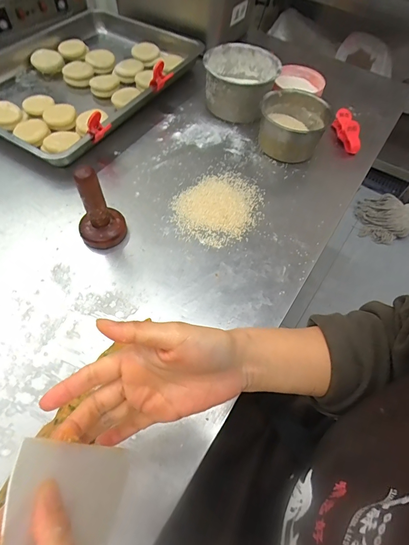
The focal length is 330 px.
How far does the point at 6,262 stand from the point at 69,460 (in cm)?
35.8

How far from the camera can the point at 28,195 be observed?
0.550 metres

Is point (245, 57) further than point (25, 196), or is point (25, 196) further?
point (245, 57)

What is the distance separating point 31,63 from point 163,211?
0.511 meters

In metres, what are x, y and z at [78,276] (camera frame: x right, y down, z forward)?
(-0.182, 0.006, 0.475)

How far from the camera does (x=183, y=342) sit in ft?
0.783

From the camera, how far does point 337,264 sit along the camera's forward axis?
5.144 ft

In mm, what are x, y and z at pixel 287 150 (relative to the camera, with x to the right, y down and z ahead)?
(155, -228, 614)

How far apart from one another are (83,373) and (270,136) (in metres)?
0.531

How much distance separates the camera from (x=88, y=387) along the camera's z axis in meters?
0.249

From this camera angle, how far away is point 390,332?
314mm

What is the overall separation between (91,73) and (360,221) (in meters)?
1.398

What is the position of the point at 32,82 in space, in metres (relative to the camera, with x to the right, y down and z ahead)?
(-0.383, -0.423, 0.733)

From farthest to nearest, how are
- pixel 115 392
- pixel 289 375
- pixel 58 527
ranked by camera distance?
pixel 289 375 > pixel 115 392 > pixel 58 527

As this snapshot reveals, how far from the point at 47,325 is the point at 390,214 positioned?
1644 millimetres

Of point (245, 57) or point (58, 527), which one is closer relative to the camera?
point (58, 527)

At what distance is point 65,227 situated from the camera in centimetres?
51.9

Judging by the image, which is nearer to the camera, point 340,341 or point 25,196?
point 340,341

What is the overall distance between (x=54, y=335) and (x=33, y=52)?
0.688m

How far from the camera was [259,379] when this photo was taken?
0.894ft

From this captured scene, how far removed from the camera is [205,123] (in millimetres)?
676

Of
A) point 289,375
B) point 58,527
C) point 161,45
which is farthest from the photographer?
point 161,45

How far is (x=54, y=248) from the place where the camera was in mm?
500
